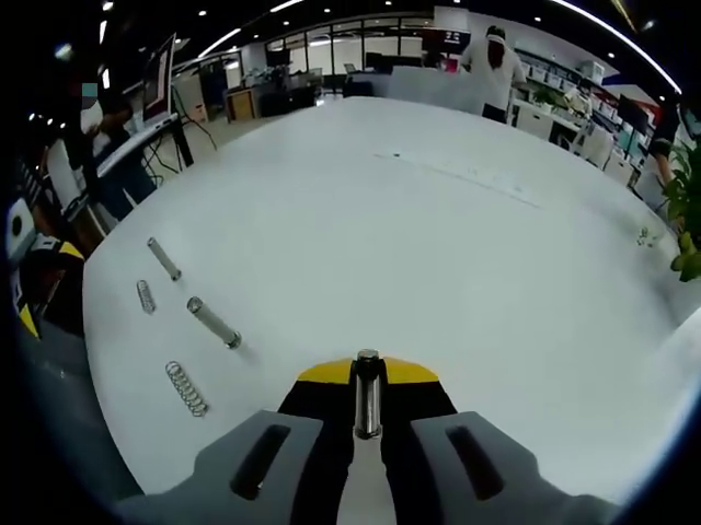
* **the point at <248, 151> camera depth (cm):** 47
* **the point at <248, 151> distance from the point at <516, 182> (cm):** 58
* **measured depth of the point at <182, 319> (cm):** 18
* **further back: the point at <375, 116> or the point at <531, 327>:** point at <375, 116>
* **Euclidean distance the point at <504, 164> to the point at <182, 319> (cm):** 58
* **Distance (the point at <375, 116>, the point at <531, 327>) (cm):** 68
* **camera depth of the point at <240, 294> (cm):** 20
